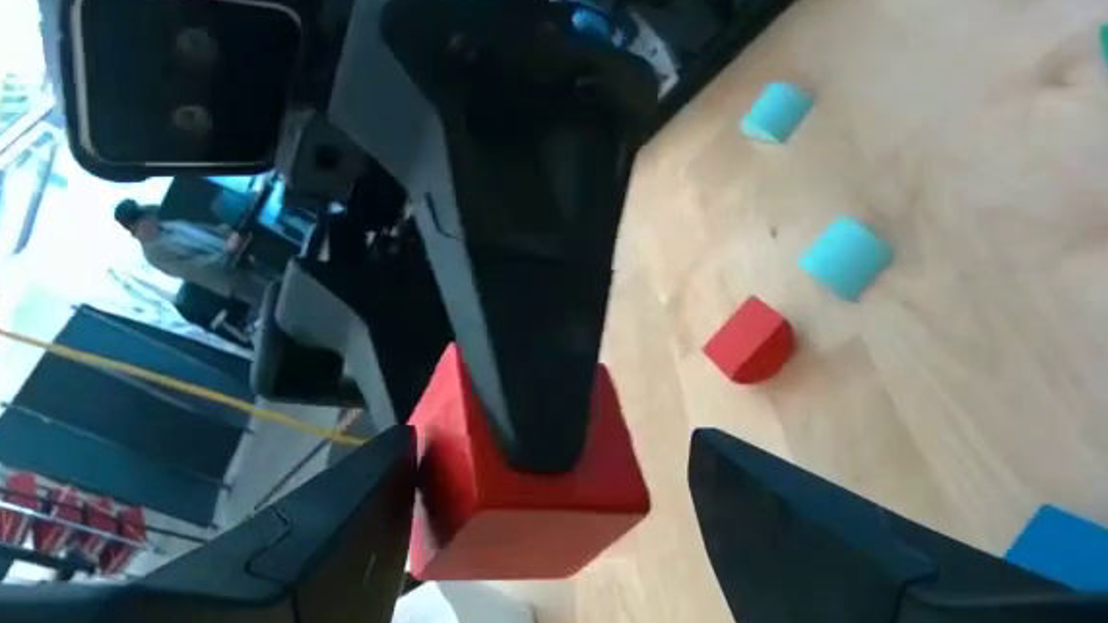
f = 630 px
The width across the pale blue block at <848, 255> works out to 3 centimeters.
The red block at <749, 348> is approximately 4 centimeters in width.
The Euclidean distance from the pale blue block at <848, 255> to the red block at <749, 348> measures 6 centimeters.
